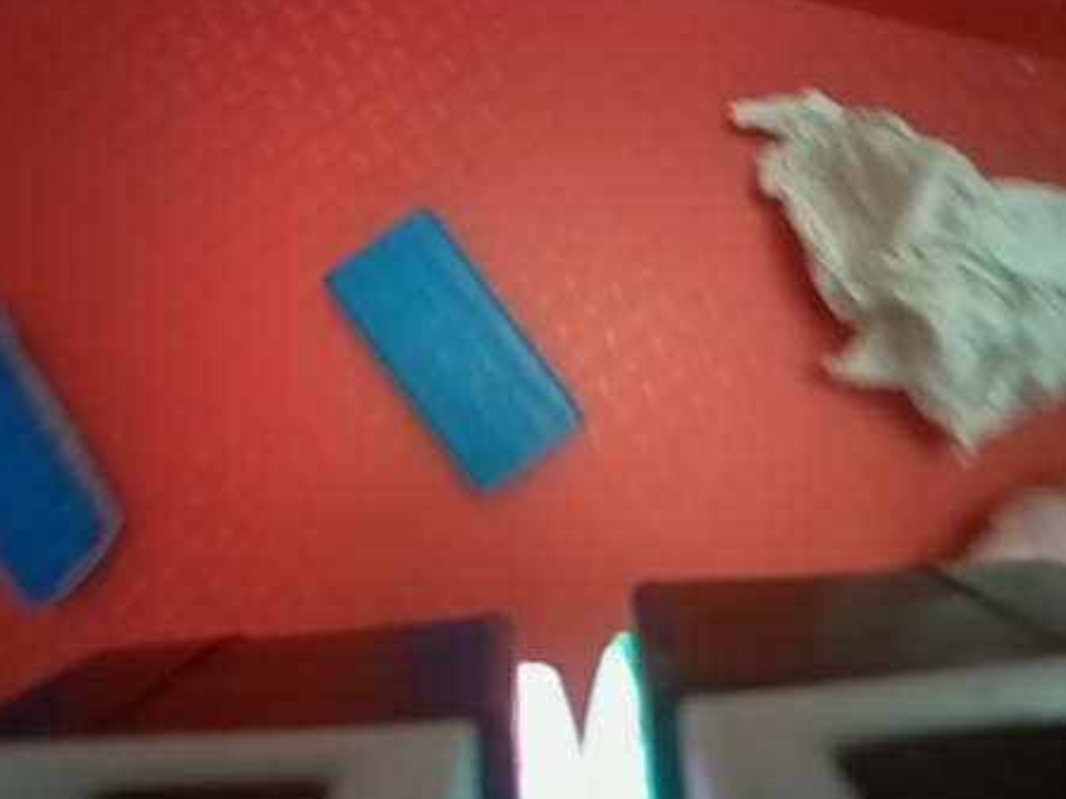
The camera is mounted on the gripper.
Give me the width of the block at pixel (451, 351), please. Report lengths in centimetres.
2.9 centimetres
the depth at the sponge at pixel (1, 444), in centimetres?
16.6 centimetres
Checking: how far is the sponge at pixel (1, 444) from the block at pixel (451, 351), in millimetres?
102 millimetres
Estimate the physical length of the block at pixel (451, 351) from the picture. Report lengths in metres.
0.061 metres
